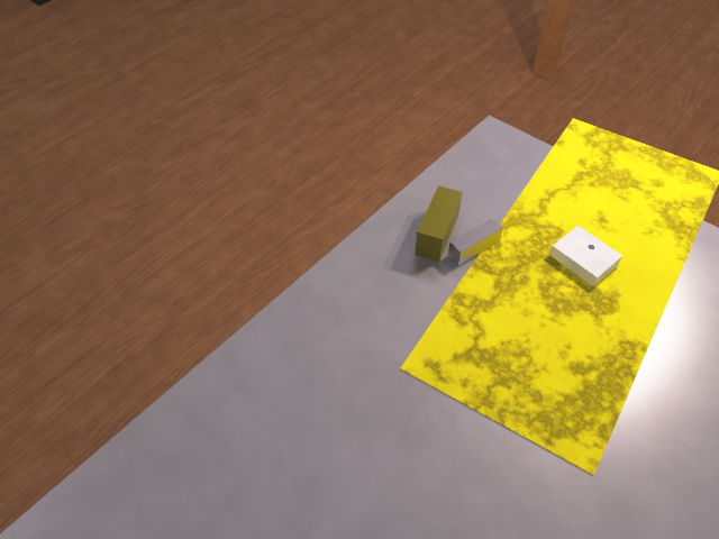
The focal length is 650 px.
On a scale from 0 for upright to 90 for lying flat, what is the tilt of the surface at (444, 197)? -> ~90°
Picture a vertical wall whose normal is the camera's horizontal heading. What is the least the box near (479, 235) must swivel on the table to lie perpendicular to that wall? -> ~55°
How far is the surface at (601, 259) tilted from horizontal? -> ~0°
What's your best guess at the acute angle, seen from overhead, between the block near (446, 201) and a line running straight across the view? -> ~68°
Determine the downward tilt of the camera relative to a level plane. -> ~51°
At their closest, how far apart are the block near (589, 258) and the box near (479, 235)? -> ~79 mm
